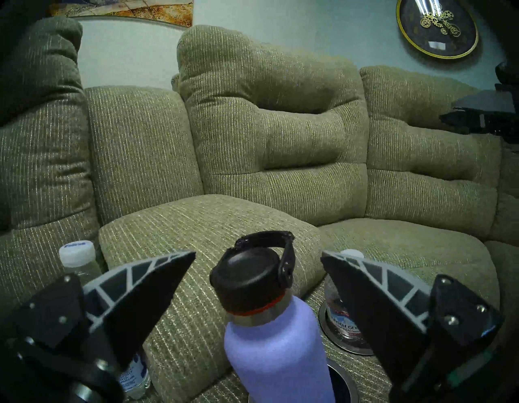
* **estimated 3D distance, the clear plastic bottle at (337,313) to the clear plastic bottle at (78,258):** 27.0 cm
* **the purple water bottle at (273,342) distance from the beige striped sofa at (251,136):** 52.5 cm
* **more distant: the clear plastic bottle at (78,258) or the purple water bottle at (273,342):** The clear plastic bottle
